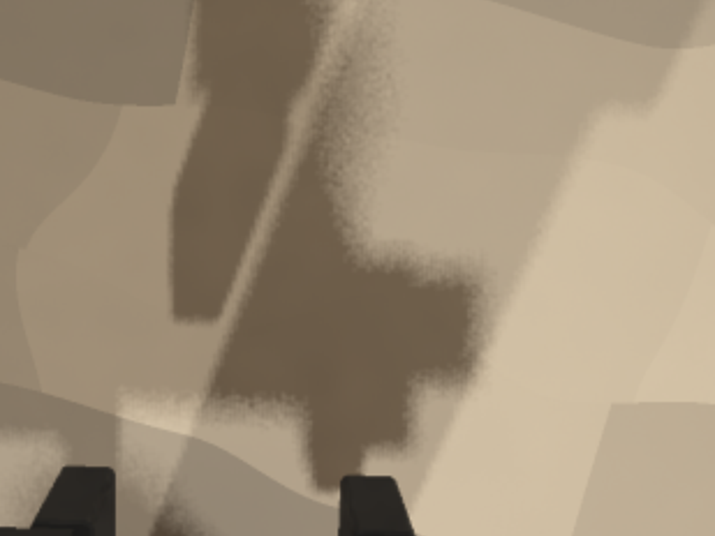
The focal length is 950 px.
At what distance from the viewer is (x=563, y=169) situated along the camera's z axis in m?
0.178

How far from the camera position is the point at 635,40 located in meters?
0.175

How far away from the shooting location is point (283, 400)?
180 mm

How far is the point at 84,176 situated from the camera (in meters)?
0.169
